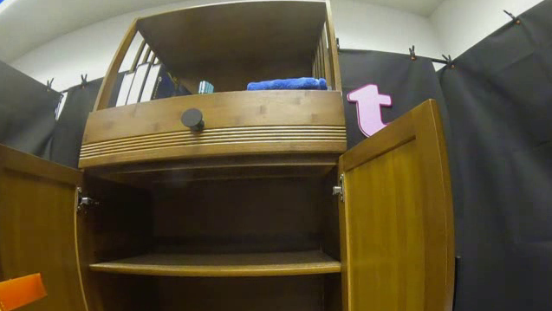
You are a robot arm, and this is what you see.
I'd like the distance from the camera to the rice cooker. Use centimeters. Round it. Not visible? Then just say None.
None
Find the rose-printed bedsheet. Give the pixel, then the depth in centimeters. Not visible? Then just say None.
None
